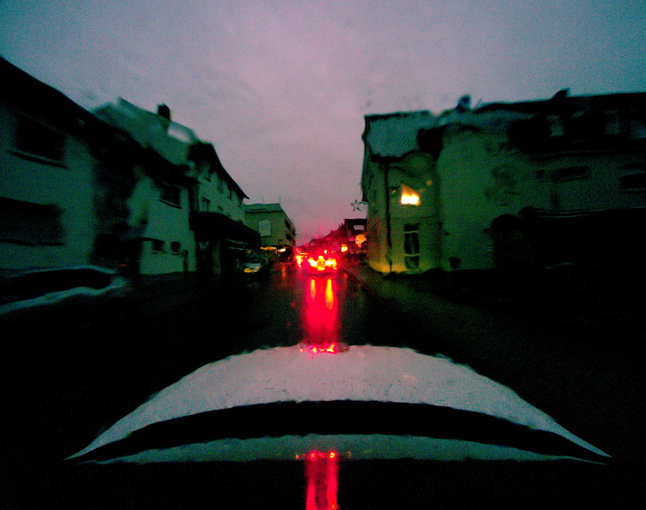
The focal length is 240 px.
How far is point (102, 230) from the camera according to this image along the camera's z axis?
1061 centimetres

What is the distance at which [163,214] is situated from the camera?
47.5 feet

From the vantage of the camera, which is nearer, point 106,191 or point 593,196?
point 106,191

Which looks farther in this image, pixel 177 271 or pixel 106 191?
pixel 177 271

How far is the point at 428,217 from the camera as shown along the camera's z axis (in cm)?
1381

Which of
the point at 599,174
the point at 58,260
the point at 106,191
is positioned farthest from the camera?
the point at 599,174

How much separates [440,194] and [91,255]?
1660 cm

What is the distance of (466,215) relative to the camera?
1311 centimetres

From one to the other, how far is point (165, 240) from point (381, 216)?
13.0m

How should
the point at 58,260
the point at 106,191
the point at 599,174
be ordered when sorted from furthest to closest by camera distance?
the point at 599,174, the point at 106,191, the point at 58,260

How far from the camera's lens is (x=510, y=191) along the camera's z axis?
13583 mm

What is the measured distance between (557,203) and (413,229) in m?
7.81

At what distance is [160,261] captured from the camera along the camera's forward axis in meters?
14.1

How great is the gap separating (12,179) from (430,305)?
43.2 ft

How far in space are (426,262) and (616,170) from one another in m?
11.0

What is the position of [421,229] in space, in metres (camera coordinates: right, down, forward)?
(5.38, -1.37, 13.82)

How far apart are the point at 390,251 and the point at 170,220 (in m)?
13.6

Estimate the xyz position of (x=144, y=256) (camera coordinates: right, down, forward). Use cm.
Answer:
(-974, 16, 1286)

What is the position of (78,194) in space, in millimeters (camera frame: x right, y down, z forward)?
(-9802, -2313, 9519)

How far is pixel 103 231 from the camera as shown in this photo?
418 inches

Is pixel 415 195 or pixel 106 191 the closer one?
pixel 106 191

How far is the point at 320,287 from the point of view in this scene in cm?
1765

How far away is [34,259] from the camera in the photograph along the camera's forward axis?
8012 millimetres
